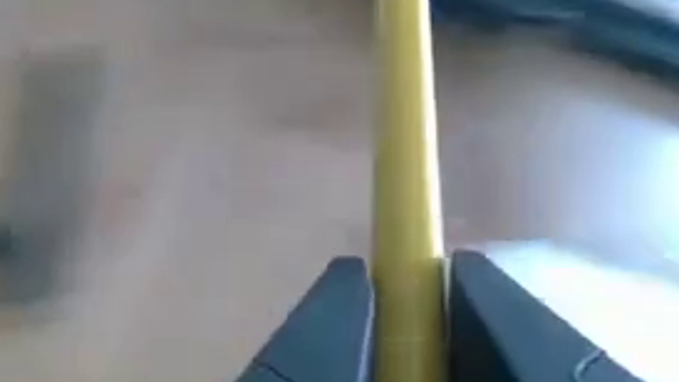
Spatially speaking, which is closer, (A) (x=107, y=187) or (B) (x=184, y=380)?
(B) (x=184, y=380)

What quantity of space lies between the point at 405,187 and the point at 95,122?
0.758 ft

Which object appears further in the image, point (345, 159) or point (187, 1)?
point (187, 1)

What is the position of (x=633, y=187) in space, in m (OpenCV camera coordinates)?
(0.148, -0.002, 0.414)

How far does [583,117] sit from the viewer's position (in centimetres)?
45.2

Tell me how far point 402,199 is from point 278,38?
1.026 ft

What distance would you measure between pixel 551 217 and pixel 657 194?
0.081m

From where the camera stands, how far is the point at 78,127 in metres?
0.307

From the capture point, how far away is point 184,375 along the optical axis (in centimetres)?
24.2

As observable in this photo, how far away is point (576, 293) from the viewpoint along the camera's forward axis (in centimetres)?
33.4

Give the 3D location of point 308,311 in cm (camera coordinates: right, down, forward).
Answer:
(-0.3, 1.3, 8.8)

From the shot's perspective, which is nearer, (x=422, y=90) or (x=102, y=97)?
(x=422, y=90)

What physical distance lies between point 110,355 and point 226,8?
0.226 m

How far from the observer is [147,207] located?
28.9 cm

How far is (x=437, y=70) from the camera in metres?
0.435

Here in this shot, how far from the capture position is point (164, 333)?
0.822 ft

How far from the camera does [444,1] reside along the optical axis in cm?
48.9

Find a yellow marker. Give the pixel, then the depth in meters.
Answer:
(405, 174), 0.109 meters
